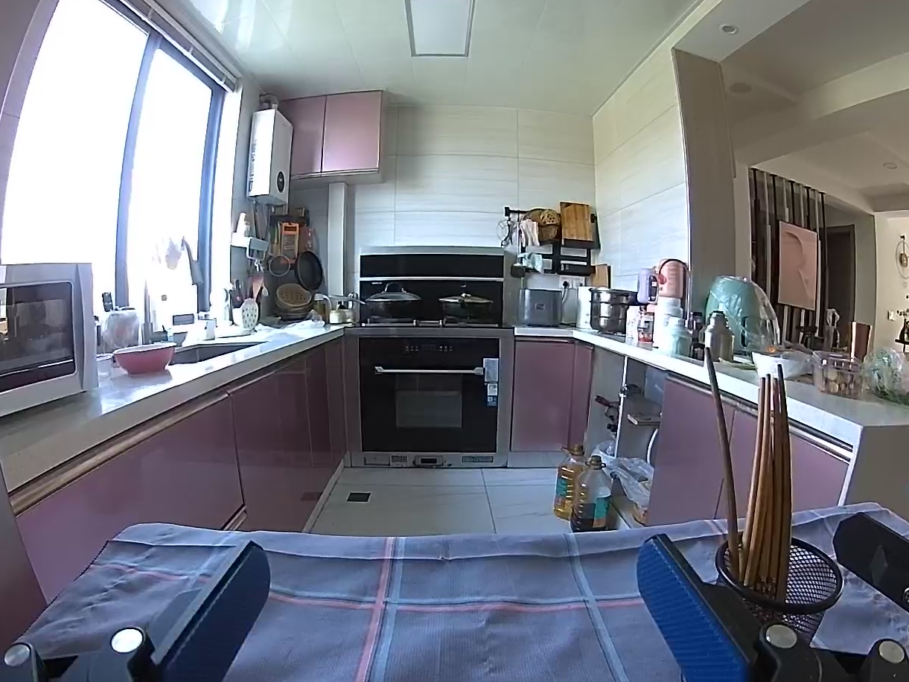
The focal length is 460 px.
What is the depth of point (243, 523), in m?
1.114
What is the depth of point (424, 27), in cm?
161.2
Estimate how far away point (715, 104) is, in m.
1.498
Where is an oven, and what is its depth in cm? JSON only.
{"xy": [429, 392], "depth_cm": 249.6}
